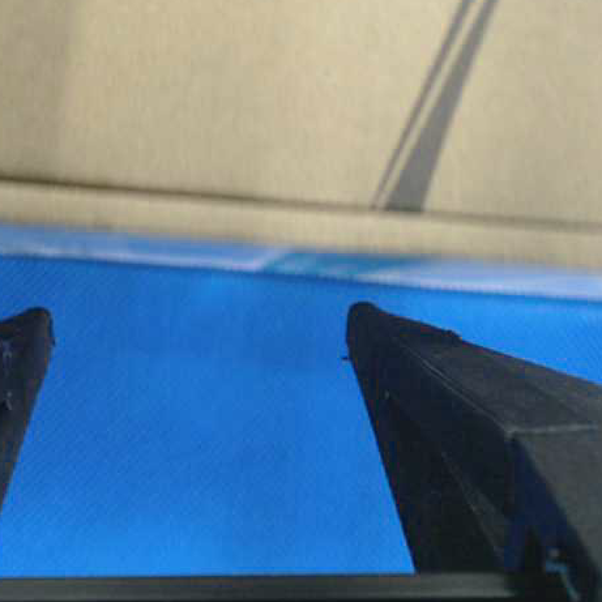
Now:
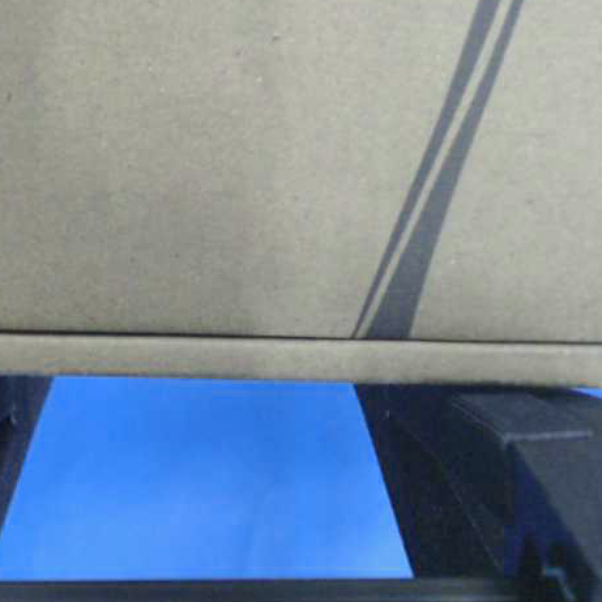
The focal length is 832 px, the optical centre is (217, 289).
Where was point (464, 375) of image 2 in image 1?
moved
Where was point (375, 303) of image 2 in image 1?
moved
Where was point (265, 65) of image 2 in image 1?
out of view
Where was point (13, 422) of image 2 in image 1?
on the gripper
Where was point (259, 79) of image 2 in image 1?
out of view
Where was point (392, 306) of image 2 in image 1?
moved
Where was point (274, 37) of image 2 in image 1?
out of view
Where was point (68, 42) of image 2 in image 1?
out of view
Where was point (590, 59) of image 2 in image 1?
out of view
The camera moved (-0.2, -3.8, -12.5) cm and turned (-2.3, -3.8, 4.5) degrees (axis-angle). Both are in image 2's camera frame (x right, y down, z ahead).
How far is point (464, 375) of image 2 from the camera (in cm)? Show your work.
Same point in image 1: it moved, so can't triangulate
Depth by eye ~ 10.2 cm
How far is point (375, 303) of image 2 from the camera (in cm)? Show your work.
Same point in image 1: it moved, so can't triangulate
Depth by eye ~ 9.9 cm
